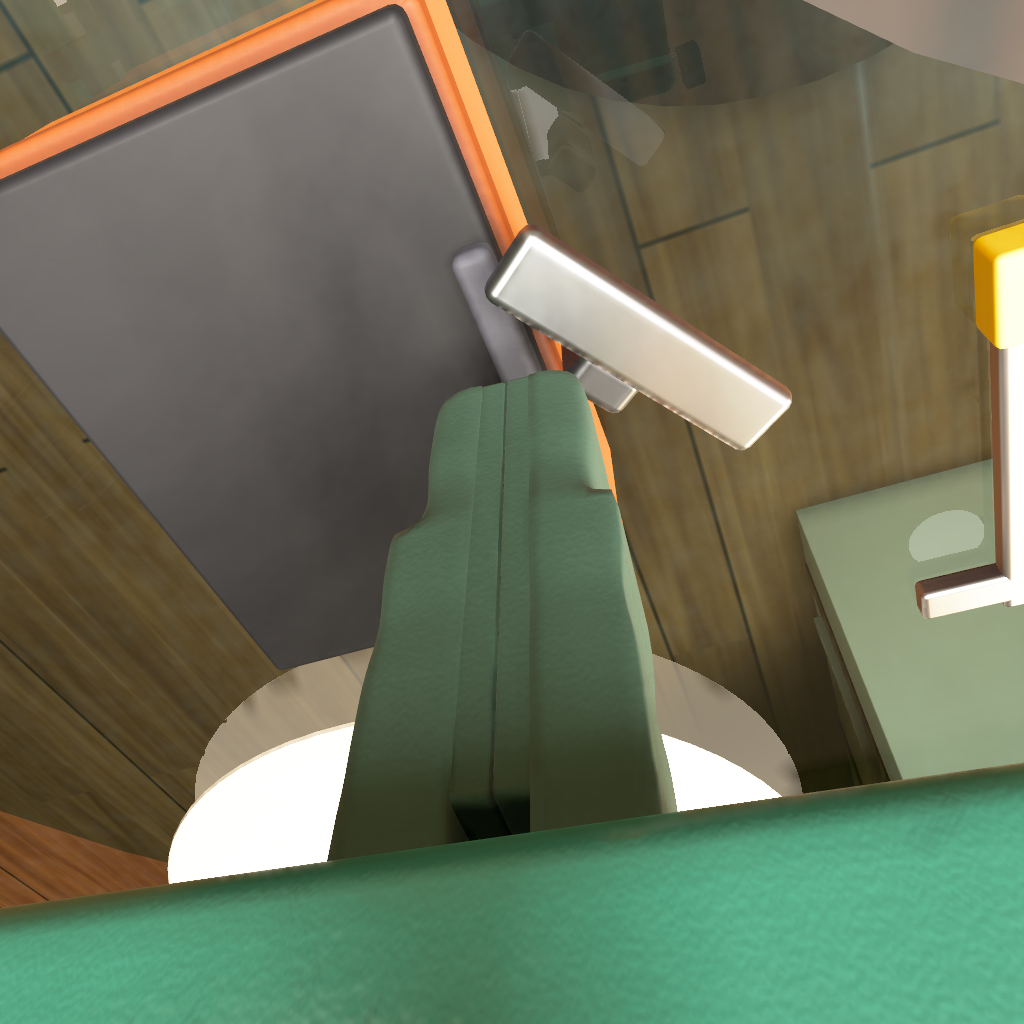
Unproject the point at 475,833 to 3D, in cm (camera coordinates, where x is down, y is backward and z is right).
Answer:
(2.7, -7.1, -0.3)

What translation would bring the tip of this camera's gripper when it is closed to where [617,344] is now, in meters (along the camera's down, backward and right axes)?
(-0.003, 0.016, 0.014)

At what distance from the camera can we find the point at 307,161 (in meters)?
0.13

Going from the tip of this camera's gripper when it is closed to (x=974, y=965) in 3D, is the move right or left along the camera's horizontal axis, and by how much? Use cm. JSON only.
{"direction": "right", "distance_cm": 1.9}

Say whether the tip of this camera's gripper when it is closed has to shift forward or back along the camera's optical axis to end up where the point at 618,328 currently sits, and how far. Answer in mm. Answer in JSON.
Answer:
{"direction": "back", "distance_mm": 18}

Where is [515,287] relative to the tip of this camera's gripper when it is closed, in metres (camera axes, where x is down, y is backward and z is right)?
(-0.010, 0.022, -0.002)

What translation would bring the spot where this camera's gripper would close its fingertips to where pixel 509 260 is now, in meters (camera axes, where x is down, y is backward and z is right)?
(-0.014, 0.023, -0.003)

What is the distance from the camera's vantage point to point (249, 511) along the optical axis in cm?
17.7

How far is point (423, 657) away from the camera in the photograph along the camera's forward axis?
8.1 centimetres

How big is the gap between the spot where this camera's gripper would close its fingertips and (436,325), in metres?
0.02

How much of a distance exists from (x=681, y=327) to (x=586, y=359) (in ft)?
0.05

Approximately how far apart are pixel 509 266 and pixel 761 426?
0.05 metres

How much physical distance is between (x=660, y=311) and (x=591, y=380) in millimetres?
17

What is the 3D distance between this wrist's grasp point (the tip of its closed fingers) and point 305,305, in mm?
41

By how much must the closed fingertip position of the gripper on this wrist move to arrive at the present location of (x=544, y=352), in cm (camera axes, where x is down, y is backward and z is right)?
(-0.9, -2.3, 0.4)

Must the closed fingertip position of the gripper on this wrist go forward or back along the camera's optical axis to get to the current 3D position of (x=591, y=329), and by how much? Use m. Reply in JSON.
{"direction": "back", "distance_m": 0.018}

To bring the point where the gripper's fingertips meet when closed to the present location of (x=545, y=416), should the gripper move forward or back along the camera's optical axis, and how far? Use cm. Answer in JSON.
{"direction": "back", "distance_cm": 3.4}

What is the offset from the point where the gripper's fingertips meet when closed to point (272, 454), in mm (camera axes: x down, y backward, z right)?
(11, -23, -50)

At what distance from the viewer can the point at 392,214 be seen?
0.14 meters

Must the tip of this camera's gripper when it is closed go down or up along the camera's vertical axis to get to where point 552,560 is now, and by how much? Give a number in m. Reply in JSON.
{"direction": "down", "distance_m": 0.027}
